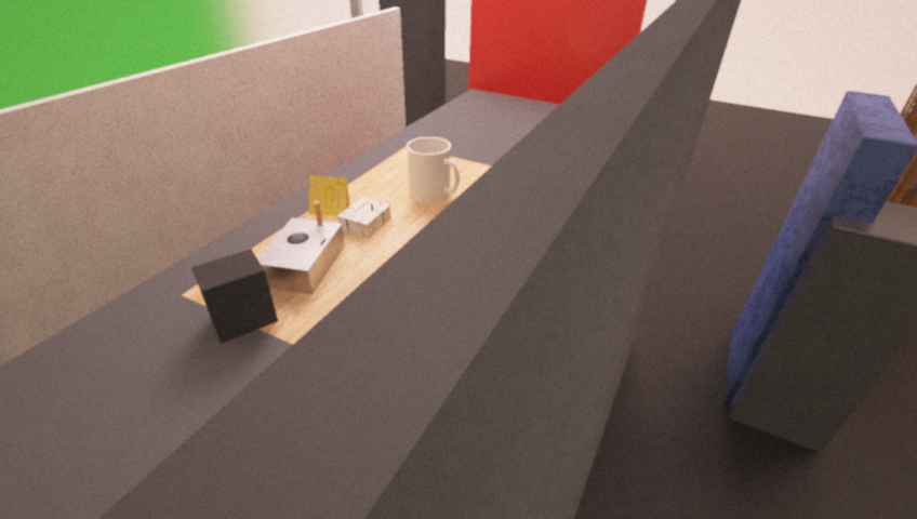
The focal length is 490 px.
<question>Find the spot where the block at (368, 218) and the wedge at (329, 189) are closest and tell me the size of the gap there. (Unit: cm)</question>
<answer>2.0 centimeters.</answer>
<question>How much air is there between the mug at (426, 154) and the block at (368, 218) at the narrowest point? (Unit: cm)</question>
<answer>8.5 centimeters.</answer>
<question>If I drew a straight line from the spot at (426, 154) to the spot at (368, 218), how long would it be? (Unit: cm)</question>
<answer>18.0 centimeters.</answer>
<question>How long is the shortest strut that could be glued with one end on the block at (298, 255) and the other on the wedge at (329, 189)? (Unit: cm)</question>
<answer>9.4 centimeters.</answer>
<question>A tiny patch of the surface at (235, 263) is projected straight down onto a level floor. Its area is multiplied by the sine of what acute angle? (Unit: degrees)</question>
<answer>90°.</answer>
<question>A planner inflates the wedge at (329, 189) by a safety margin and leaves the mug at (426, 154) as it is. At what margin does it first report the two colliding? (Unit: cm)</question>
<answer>13.0 centimeters.</answer>
